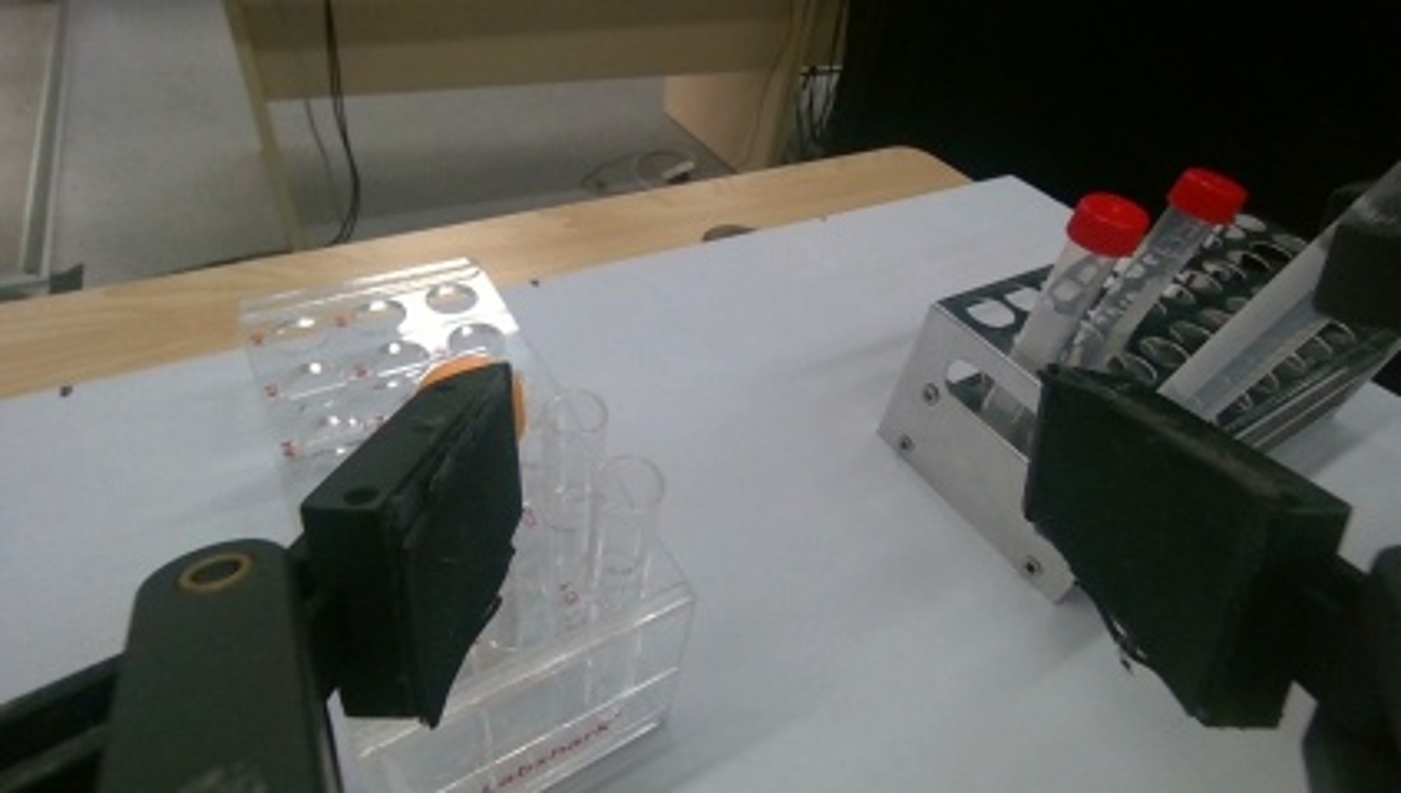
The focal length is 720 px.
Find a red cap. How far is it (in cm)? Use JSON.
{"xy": [1105, 226], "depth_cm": 21.8}
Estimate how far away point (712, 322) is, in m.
0.37
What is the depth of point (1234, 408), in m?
0.25
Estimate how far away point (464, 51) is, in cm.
138.2
